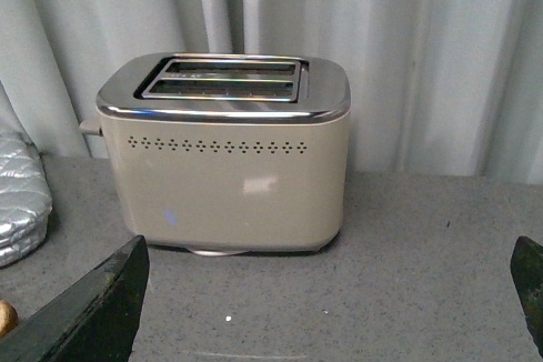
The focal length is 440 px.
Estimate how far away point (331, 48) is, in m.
0.597
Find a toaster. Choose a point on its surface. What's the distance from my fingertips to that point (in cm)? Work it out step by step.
Where the fingertips would meet: pixel (319, 248), depth: about 10.0 cm
Toaster: pixel (229, 143), depth: about 40.9 cm
Forward = object depth - fingertip depth = 40.9 - 10.0 = 30.9 cm
Right of the fingertips: about -5.9 cm
Down from the fingertips: about -2.7 cm
Distance = sqrt(forward^2 + right^2 + down^2) = sqrt(30.9^2 + (-5.9)^2 + (-2.7)^2) = 31.6 cm
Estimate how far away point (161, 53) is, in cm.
52.2
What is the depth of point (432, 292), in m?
0.449
